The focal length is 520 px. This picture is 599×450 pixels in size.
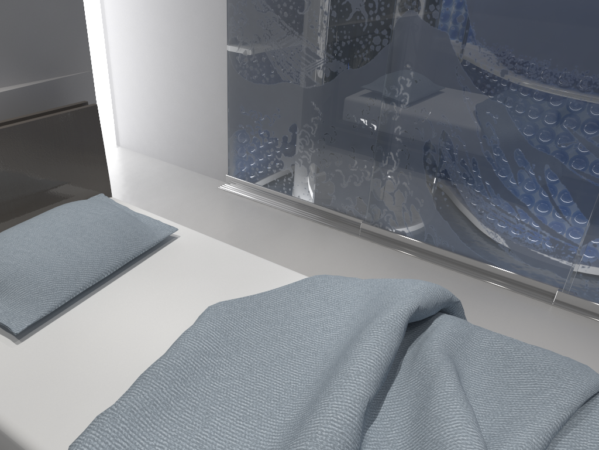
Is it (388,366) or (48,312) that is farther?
(48,312)

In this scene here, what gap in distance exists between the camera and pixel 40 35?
6.91 ft

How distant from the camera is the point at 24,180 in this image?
1985mm

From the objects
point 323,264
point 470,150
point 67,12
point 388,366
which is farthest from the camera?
point 323,264

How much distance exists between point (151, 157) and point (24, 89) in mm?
1759

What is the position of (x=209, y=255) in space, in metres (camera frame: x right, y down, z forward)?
(-0.34, 0.11, 1.95)

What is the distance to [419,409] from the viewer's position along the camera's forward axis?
1.26m

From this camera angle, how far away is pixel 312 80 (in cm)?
284

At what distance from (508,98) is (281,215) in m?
1.44

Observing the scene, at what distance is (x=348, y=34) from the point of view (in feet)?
8.62

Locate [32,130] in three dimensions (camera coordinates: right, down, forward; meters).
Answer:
(-1.01, -0.36, 1.96)

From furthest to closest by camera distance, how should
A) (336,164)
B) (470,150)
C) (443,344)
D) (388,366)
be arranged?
(336,164) → (470,150) → (443,344) → (388,366)

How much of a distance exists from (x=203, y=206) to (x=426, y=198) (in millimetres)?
1347

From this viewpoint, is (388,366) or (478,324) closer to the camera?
(388,366)

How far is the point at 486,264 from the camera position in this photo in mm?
2678

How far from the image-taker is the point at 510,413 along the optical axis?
128 cm

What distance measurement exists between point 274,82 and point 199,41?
594mm

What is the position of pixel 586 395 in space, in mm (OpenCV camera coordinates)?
(728, 433, 1316)

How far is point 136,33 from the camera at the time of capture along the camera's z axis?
3440 millimetres

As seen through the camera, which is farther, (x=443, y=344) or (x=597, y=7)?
(x=597, y=7)

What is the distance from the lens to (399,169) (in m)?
2.74

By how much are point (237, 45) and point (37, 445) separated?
2.40 m

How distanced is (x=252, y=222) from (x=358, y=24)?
1.23 metres
